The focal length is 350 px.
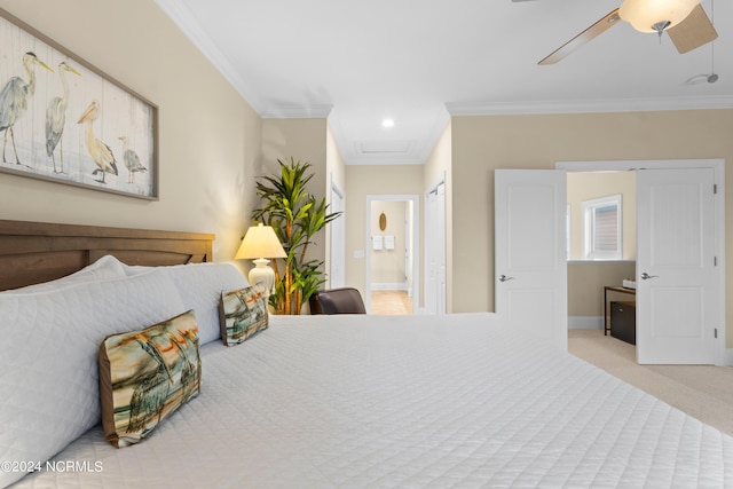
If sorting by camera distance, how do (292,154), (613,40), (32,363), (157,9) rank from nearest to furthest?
(32,363) → (157,9) → (613,40) → (292,154)

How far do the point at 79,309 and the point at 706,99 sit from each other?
16.8 feet

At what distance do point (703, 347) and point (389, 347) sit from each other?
12.6ft

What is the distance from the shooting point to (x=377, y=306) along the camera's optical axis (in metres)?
6.81

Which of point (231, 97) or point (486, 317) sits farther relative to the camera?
point (231, 97)

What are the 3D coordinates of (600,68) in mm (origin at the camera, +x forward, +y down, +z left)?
(2914, -1487, -1974)

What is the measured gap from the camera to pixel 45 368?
72 cm

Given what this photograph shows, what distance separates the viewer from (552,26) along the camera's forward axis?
93.0 inches

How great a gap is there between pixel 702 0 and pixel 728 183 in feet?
7.63

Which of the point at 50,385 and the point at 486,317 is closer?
the point at 50,385

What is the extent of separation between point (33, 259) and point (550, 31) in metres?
3.13

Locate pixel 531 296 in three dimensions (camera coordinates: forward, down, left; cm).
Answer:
(355, 53, -170)

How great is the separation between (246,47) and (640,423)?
120 inches

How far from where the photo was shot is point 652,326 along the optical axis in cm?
352

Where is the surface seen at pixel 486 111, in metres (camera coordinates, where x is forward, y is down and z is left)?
(3.65, -1.40, -1.27)

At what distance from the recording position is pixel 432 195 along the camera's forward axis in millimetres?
5141

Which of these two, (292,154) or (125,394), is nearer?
(125,394)

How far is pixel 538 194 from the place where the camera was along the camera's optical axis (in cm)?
356

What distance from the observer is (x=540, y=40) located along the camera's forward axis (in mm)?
2525

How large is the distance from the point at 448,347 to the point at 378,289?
7293 millimetres

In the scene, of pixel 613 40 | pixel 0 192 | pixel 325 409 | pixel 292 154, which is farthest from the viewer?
pixel 292 154

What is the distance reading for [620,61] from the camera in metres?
2.81

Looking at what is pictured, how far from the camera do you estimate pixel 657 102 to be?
3508mm
